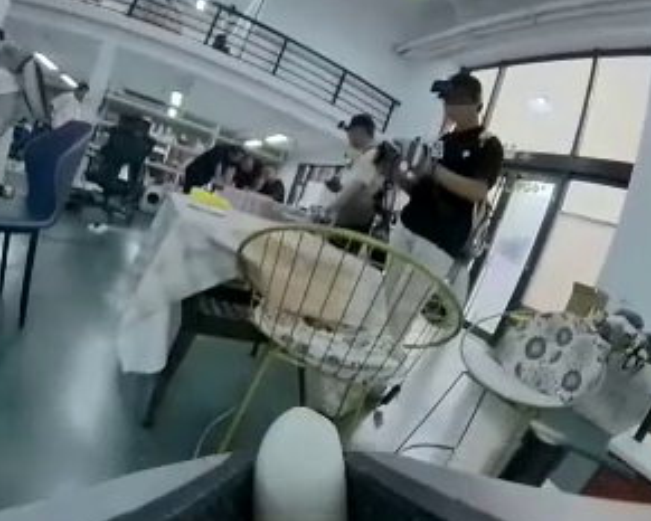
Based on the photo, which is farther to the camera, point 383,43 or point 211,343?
point 383,43

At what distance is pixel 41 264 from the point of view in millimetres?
1551

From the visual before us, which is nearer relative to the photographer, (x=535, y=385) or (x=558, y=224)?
(x=535, y=385)

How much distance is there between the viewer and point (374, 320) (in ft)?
3.33

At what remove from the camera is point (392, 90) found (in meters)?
6.63

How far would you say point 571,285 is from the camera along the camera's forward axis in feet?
12.23

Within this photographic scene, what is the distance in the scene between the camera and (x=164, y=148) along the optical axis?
520.8 cm

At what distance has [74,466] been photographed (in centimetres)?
60.2

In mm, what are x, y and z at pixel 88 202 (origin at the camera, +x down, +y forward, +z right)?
(-681, 3164, -2543)

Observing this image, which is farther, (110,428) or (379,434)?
(379,434)

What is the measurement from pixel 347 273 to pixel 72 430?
898 mm

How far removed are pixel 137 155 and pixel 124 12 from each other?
322.5 cm

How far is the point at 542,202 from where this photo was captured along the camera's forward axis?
4275mm

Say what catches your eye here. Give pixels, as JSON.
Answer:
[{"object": "wire chair", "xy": [343, 311]}]

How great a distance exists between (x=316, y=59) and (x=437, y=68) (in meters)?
2.29

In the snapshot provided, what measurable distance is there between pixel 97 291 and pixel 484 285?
4.73 meters

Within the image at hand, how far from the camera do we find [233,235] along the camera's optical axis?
0.80 meters

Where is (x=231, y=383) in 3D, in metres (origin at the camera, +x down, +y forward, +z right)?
(0.499, 1.282, -0.378)
